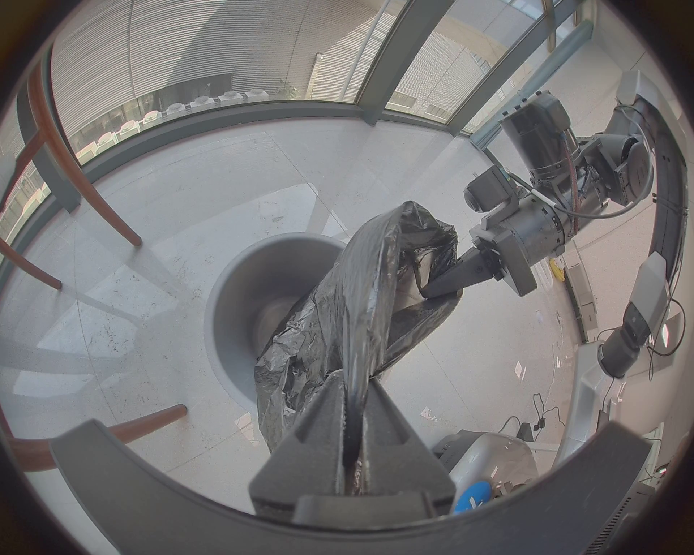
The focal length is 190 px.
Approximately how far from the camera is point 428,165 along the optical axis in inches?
40.07

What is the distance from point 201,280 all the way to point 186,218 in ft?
0.678

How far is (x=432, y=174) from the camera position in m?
0.992

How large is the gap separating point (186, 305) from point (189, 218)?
254mm

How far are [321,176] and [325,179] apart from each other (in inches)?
0.84

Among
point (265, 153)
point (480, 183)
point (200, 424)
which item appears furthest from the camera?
point (265, 153)

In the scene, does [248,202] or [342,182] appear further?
[342,182]

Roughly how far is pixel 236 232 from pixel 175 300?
0.234m

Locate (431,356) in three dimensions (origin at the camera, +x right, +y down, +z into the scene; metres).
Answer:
(0.269, 0.250, 0.539)

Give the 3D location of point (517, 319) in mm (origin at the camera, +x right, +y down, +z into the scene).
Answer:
(970, 238, 821)

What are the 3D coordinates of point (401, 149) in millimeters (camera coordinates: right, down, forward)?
(331, -771, 969)

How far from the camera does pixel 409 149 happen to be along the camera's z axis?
1015mm

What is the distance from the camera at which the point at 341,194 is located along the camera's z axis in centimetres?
65.5

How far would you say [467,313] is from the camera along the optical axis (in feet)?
2.209

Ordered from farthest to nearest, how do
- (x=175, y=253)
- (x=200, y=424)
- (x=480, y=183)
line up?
(x=175, y=253)
(x=200, y=424)
(x=480, y=183)

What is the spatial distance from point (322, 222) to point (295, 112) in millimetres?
643

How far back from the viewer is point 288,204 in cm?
55.9

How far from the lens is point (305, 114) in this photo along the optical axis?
0.732 meters

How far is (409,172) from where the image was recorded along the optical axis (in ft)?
2.915

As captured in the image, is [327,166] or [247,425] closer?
[247,425]

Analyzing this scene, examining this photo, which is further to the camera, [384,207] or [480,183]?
[384,207]

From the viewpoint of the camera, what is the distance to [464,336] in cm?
62.2

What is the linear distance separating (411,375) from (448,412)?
0.211 metres
